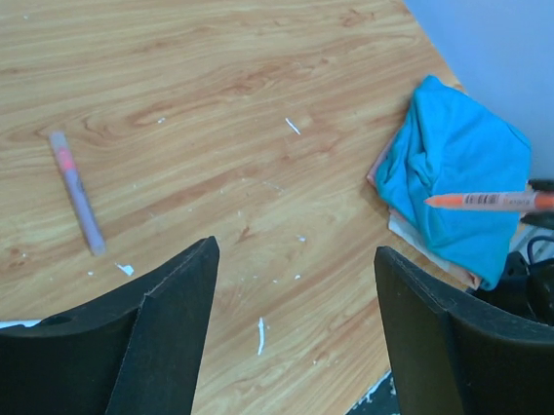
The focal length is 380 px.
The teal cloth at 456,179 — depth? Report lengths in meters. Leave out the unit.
0.516

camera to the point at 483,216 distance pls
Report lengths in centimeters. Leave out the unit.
50.6

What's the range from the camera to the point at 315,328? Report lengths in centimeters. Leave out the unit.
39.0

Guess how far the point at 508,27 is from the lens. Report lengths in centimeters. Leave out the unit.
61.4

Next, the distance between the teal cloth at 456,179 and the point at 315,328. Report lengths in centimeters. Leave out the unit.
29.5

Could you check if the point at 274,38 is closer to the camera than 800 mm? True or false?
True

